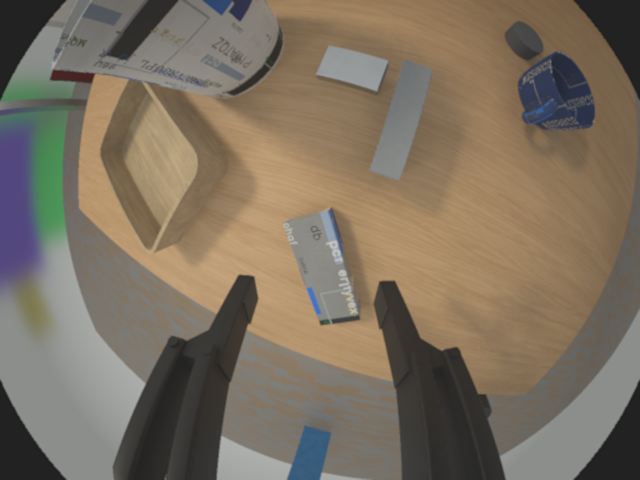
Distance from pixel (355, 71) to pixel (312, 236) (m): 0.148
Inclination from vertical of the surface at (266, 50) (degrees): 5
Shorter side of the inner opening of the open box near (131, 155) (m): 0.140
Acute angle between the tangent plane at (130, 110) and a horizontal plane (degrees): 89
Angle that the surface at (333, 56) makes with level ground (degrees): 0
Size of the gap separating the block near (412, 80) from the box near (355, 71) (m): 0.012
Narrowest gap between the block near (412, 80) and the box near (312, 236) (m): 0.046
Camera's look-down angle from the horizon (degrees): 69
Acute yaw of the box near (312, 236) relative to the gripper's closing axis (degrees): 70
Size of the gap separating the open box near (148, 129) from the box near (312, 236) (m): 0.086
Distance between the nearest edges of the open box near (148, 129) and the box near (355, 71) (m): 0.118
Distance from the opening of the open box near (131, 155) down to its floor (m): 0.042
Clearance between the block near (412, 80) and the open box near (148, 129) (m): 0.140
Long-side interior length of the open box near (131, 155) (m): 0.201
